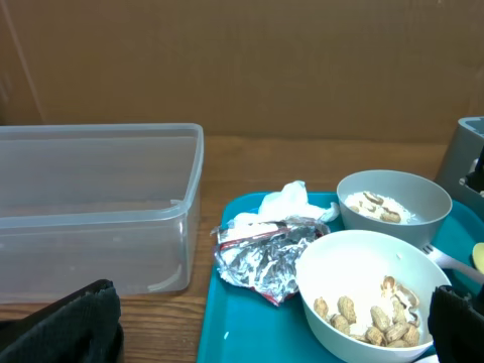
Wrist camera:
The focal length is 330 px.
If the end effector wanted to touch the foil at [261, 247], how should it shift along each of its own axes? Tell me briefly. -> You'd move 0.012 metres left, 0.119 metres down and 0.180 metres forward.
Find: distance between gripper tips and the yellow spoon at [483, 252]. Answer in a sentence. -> The straight-line distance between the gripper tips and the yellow spoon at [483, 252] is 0.324 metres.
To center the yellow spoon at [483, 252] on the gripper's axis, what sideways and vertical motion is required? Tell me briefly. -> It's 0.215 metres right and 0.140 metres down.
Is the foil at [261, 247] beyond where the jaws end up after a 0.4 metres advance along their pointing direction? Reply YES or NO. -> NO
